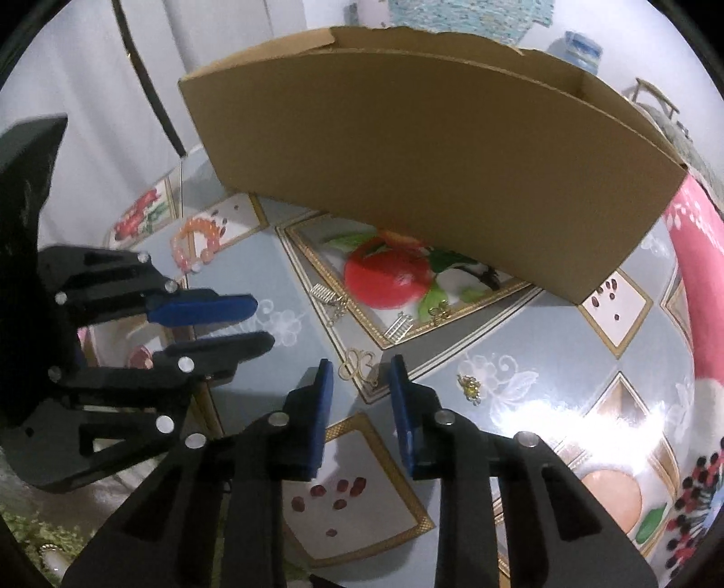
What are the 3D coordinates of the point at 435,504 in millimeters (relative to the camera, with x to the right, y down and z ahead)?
(34, 92, 96)

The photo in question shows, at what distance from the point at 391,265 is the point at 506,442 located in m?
0.117

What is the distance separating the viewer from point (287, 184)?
0.178 m

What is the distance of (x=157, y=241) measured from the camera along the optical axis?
20.0 centimetres

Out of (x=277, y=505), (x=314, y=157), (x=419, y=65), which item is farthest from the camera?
(x=314, y=157)

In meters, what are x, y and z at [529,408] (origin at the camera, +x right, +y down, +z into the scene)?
(0.086, 0.055, 0.113)

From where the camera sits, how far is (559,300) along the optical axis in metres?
0.140

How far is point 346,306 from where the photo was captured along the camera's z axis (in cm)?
15.1

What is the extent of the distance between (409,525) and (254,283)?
0.520 feet

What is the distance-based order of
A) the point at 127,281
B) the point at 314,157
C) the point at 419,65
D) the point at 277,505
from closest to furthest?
the point at 277,505, the point at 419,65, the point at 127,281, the point at 314,157

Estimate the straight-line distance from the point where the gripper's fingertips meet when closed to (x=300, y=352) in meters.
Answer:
0.034

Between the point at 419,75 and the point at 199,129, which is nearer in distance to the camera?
the point at 419,75

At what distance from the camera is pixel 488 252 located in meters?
0.146

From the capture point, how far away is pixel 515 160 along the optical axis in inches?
3.54

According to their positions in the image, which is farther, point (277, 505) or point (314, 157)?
point (314, 157)

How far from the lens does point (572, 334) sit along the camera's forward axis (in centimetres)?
12.8

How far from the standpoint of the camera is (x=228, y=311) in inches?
5.47

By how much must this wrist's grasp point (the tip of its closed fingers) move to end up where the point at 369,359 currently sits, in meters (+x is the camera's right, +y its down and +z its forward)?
(0.004, -0.007, 0.006)

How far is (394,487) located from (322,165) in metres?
0.171

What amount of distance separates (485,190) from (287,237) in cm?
12.8

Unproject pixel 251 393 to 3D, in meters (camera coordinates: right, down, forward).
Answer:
(-0.055, 0.048, 0.130)

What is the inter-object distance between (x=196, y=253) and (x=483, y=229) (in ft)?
0.641

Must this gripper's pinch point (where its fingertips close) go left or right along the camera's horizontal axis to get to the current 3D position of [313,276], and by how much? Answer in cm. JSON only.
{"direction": "left", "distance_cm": 2.7}

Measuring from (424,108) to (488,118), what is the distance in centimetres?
2.6

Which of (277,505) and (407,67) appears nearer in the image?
(277,505)

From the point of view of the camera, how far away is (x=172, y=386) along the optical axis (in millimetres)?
84

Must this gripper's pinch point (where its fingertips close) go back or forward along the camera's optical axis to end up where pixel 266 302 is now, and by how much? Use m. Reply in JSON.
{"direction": "forward", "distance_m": 0.028}
